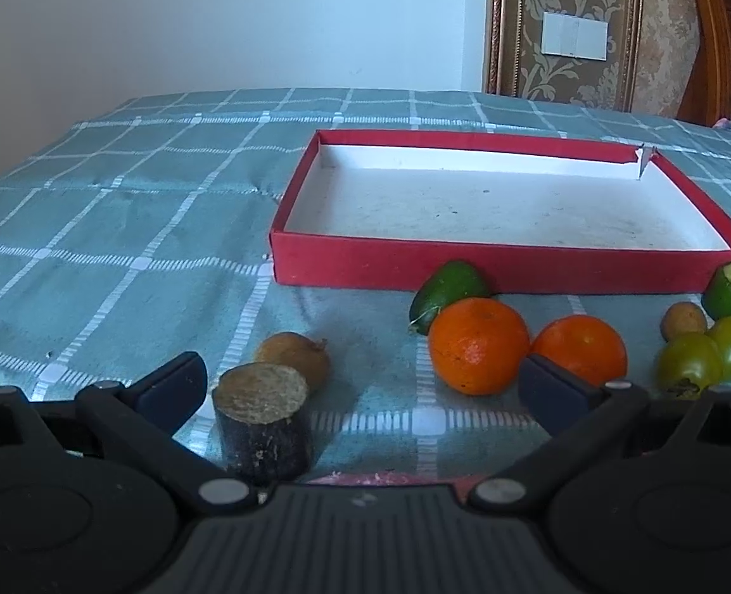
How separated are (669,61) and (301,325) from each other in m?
1.24

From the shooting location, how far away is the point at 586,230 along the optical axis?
0.32 metres

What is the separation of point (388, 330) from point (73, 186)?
1.118 ft

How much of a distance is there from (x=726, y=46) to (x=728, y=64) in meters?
0.05

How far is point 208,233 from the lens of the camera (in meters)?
0.31

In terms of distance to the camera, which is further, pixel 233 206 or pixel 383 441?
pixel 233 206

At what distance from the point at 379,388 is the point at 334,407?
0.071ft

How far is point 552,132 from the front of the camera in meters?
0.51

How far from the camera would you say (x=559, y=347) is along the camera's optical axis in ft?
0.60

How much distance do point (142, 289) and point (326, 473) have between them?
0.16m

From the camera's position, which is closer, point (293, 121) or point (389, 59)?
point (293, 121)

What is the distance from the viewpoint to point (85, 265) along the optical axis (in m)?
0.28

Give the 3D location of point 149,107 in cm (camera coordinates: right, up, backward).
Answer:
(-32.4, 27.5, -61.2)

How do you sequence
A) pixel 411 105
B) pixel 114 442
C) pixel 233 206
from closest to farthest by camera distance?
pixel 114 442 → pixel 233 206 → pixel 411 105

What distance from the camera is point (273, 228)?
253mm

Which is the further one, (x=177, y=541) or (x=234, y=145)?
(x=234, y=145)

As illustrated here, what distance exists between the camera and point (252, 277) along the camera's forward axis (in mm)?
272

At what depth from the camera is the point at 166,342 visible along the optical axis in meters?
0.22

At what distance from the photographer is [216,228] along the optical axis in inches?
12.41

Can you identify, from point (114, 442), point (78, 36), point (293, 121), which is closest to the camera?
point (114, 442)

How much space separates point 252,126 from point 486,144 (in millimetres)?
278

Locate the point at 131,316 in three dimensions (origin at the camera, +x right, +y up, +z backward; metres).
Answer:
(-0.128, -0.013, -0.238)

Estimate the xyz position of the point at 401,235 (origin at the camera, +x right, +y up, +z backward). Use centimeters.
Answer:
(2.4, 4.1, -30.9)
